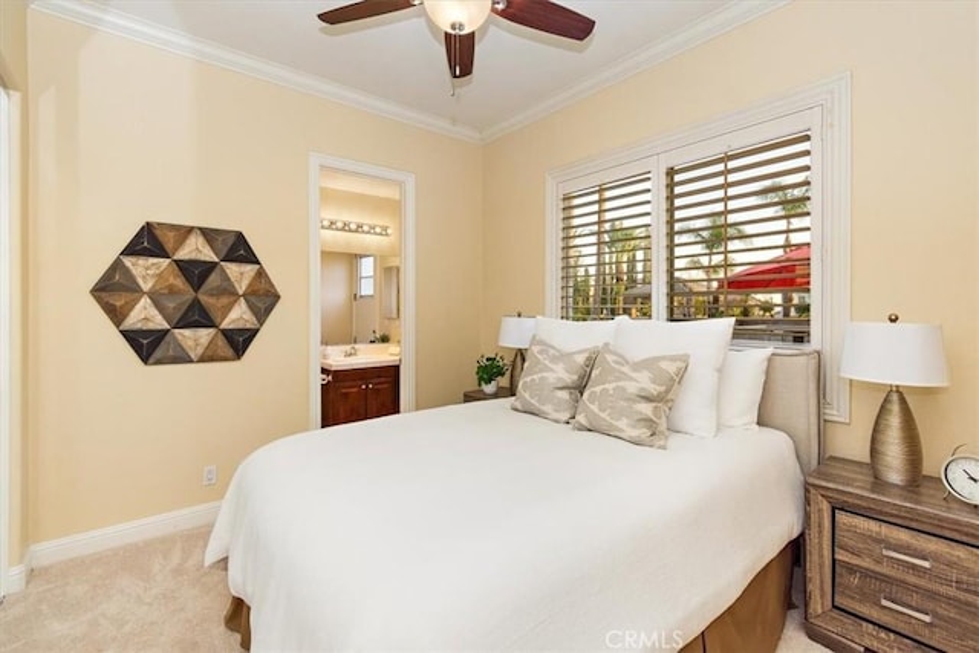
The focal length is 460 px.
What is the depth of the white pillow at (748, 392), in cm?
214.1
